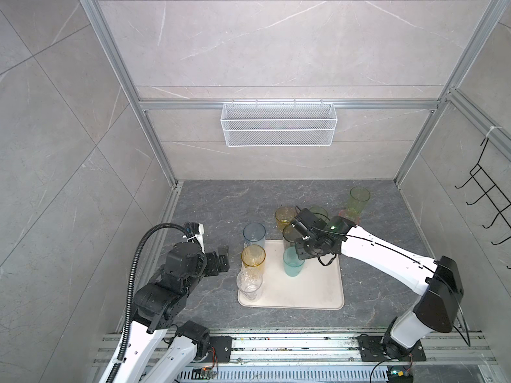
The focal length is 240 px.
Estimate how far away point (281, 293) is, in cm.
85.7
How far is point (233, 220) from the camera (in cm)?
108.0
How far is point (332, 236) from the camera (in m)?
0.542
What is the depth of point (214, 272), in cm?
61.3
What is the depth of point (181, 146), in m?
1.105
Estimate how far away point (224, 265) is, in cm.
62.7
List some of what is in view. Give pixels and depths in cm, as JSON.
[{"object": "tall blue glass", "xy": [254, 230], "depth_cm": 87.4}, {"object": "short clear glass", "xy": [249, 278], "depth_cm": 84.9}]
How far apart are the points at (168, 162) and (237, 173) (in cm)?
34.4
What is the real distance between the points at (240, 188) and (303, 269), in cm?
52.4
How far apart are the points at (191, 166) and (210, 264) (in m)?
0.737
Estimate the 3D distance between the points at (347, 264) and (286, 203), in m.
0.390
